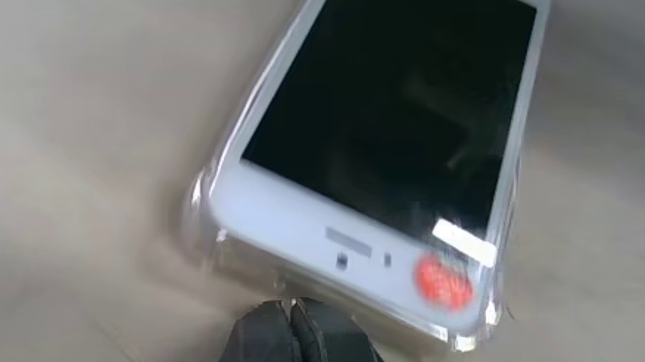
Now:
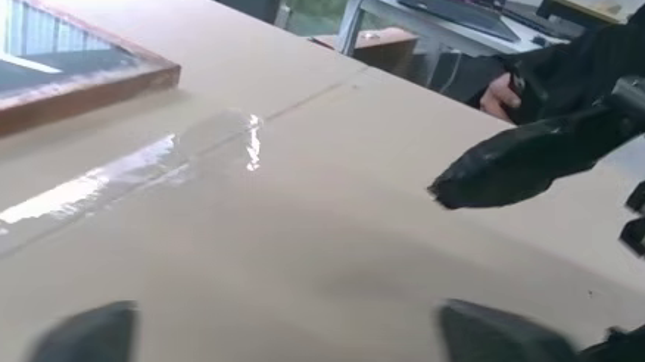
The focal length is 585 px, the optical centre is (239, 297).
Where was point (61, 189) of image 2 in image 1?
out of view
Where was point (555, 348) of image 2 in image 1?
on the gripper
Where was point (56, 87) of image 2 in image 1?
out of view
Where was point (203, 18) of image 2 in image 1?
out of view
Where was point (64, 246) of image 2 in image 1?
out of view
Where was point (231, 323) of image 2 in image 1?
out of view
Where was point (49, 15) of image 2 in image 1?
out of view
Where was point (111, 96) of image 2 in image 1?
out of view
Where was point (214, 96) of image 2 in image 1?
out of view
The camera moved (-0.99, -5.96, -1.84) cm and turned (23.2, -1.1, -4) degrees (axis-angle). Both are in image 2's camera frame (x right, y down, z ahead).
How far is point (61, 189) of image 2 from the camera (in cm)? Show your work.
In image 1: out of view, so can't triangulate
Depth by eye ~ 25.8 cm
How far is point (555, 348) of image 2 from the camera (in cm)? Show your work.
In image 1: it moves with the camera, so can't triangulate
Depth by eye ~ 7.6 cm
